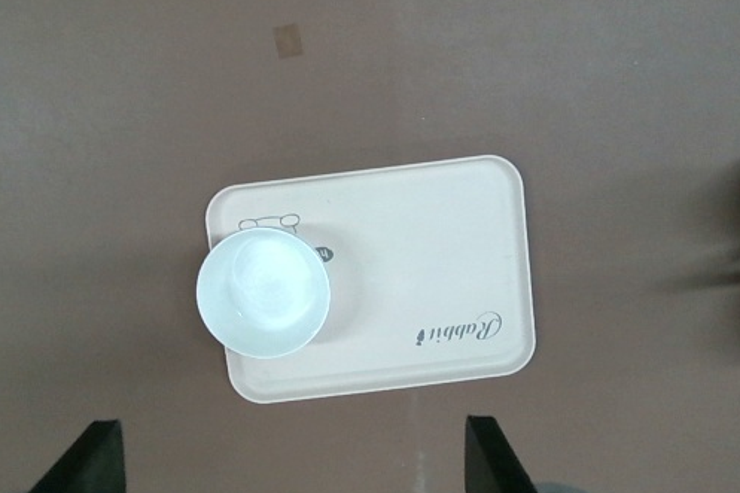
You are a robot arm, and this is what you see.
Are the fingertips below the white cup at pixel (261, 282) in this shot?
yes
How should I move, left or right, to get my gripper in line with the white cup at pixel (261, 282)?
left
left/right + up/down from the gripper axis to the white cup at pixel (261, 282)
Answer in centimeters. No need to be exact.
6 cm to the left, 4 cm down
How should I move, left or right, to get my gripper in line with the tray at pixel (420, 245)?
right
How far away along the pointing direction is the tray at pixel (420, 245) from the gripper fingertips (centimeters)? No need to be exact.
40 cm
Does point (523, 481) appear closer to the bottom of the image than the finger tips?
yes
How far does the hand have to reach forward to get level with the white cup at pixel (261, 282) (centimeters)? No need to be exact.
39 cm
